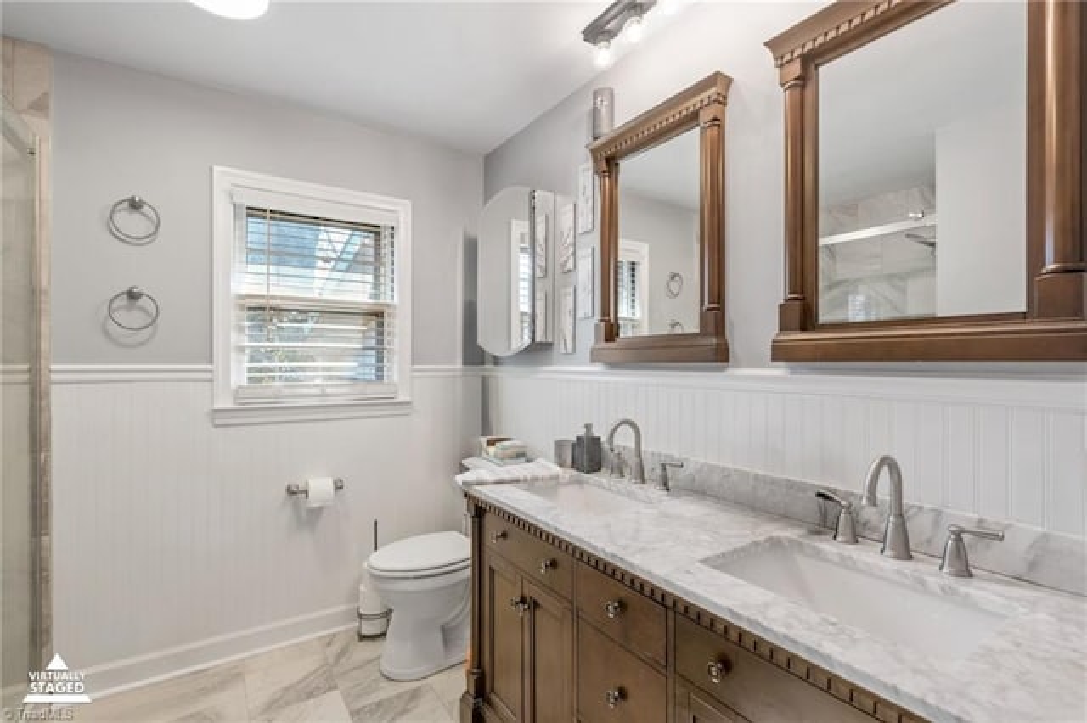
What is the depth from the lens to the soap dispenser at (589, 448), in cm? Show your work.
Edges: (587, 422), (587, 473)
Real size across the line of sight ≈ 20.1 cm
Size in pixels = 473 - 422 = 51 px
Focal length ≈ 500 px
Depth = focal length · real size / size in pixels = 500 · 20.1 / 51 = 197.1 cm
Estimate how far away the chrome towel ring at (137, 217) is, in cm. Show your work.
Edges: (106, 220), (161, 220)
Real size across the line of sight ≈ 23.0 cm
Size in pixels = 161 - 106 = 55 px
Depth = focal length · real size / size in pixels = 500 · 23.0 / 55 = 209.1 cm
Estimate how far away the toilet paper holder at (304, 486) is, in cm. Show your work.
Edges: (285, 491), (344, 483)
Real size across the line of sight ≈ 28.5 cm
Size in pixels = √((344 - 285)² + (491 - 483)²) = 60 px
Depth = focal length · real size / size in pixels = 500 · 28.5 / 60 = 237.5 cm
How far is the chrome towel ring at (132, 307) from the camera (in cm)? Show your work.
Edges: (105, 309), (160, 309)
Real size across the line of sight ≈ 22.6 cm
Size in pixels = 160 - 105 = 55 px
Depth = focal length · real size / size in pixels = 500 · 22.6 / 55 = 205.5 cm
